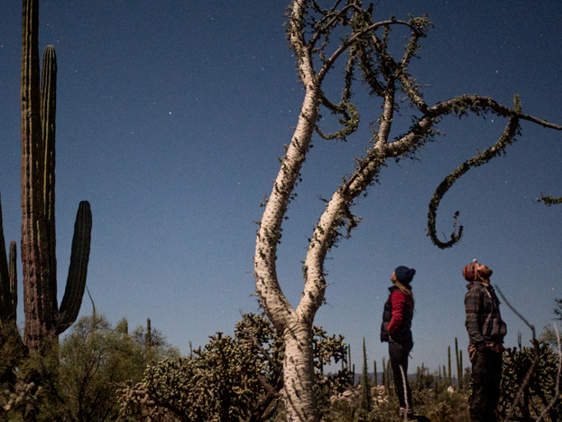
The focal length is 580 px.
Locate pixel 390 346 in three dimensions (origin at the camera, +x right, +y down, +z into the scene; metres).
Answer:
(1.30, 1.65, 7.39)

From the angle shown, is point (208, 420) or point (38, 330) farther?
point (38, 330)

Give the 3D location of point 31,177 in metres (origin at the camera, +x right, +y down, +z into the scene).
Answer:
(-5.12, -0.69, 11.22)

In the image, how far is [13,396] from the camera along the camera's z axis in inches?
155

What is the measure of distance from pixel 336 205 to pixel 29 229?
6860 mm

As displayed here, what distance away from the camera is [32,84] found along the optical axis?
11.6m

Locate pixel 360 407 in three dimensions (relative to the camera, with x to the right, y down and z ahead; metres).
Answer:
(2.13, 5.47, 16.70)

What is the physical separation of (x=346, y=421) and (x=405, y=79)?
9906 mm

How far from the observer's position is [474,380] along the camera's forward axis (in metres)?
6.91

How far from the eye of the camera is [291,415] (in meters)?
6.61

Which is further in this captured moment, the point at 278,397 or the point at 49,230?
the point at 49,230

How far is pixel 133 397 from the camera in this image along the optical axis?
22.8 ft

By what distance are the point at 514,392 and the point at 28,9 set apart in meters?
11.4

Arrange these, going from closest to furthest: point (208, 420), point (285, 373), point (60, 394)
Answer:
point (285, 373), point (208, 420), point (60, 394)

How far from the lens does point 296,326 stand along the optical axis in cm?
673

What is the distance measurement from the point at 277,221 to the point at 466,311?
236cm

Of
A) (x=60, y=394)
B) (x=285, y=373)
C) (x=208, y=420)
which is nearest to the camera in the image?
(x=285, y=373)

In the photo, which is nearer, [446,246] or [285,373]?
[285,373]

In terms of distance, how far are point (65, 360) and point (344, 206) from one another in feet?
21.0

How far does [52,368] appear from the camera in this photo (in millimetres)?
10170

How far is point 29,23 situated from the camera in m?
11.8

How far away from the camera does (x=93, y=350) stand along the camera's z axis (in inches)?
423

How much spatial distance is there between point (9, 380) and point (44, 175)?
166 inches
